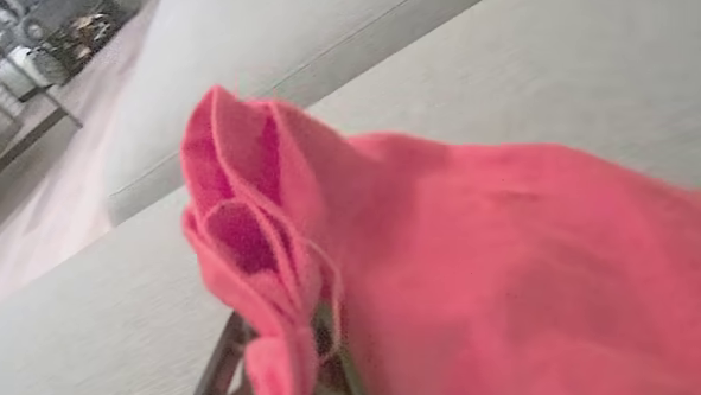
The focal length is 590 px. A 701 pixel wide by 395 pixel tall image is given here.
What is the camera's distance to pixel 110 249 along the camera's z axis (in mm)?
456

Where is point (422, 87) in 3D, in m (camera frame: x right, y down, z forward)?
(0.040, -0.062, 0.352)

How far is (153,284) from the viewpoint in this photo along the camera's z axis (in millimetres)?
365

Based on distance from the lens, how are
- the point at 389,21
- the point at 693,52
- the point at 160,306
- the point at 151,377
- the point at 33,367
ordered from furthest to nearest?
the point at 389,21 > the point at 33,367 > the point at 160,306 > the point at 151,377 > the point at 693,52

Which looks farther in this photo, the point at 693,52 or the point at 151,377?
the point at 151,377

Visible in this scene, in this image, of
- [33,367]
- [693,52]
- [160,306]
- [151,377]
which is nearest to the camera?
[693,52]

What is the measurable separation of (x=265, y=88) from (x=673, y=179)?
0.441 metres

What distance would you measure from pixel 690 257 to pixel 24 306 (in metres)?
0.503

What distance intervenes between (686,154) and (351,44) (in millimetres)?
399

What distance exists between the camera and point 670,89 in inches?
9.69

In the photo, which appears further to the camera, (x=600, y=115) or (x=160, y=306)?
(x=160, y=306)

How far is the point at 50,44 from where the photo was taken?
3.097 metres

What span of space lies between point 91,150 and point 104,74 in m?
0.810

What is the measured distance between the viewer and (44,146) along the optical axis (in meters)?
2.496

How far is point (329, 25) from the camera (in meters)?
0.593

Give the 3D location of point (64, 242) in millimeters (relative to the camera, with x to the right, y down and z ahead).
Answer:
(-830, 126, 1613)

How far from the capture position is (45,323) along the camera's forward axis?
1.393 ft

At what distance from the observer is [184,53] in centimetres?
73.3

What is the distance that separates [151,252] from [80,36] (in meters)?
3.165

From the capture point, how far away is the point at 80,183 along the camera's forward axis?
6.157ft

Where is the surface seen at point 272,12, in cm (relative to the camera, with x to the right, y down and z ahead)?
(-8.6, -19.7, 65.2)

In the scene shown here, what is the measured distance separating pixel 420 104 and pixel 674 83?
0.411 ft
